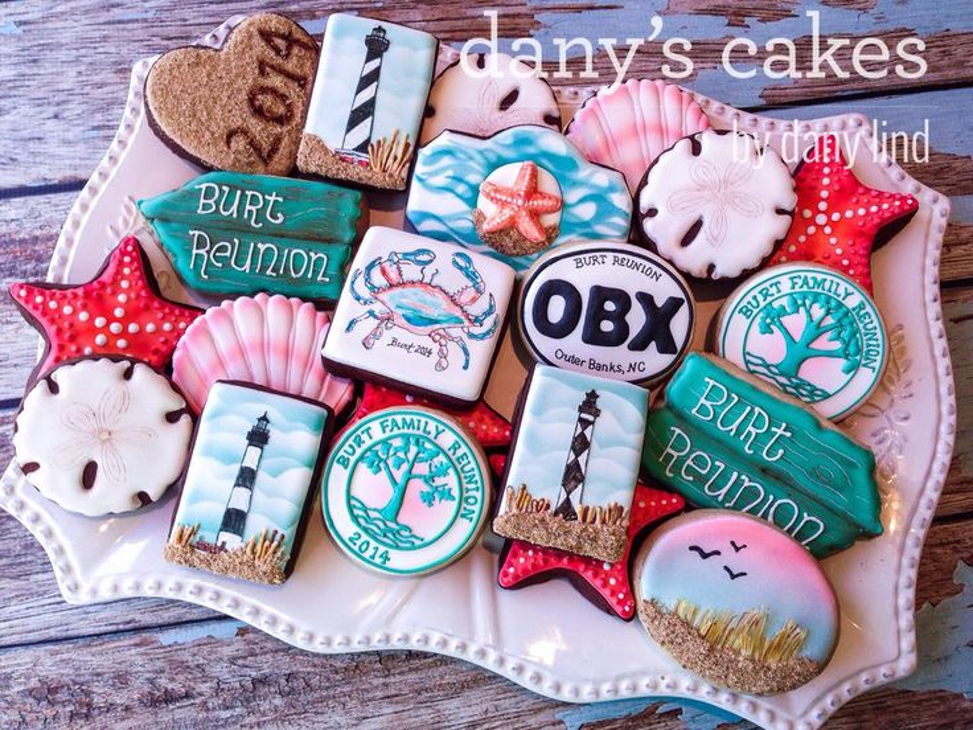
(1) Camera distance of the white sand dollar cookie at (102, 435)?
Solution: Approximately 57.6 cm.
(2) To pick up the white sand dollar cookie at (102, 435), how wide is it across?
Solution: Looks like 7.8 cm.
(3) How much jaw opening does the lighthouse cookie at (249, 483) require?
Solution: Best guess: 5.3 cm.
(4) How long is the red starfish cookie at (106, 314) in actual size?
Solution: 8.0 cm end to end.
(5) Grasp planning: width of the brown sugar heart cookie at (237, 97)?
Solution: Approximately 8.2 cm.
